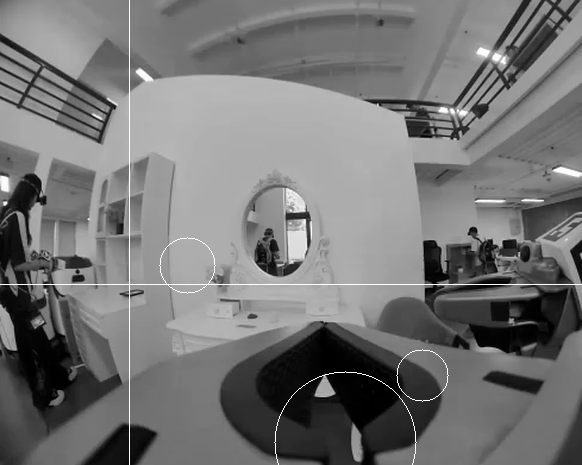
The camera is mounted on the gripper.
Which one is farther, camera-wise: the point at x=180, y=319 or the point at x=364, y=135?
The point at x=364, y=135.
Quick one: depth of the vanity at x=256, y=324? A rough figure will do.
Approximately 0.82 m.
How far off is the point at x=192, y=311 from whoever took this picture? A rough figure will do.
Approximately 1.33 m.
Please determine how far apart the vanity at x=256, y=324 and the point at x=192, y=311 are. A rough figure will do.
Approximately 0.83 m.
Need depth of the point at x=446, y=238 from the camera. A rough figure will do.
Approximately 3.01 m.
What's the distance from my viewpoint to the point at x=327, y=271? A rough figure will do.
Approximately 1.02 m.
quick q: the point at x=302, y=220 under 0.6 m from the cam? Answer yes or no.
No.
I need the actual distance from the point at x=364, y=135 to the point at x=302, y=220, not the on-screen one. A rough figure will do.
Approximately 0.72 m.
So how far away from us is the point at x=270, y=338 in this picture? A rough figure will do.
Approximately 0.09 m.
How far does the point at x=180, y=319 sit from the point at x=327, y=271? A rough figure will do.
Approximately 0.87 m.
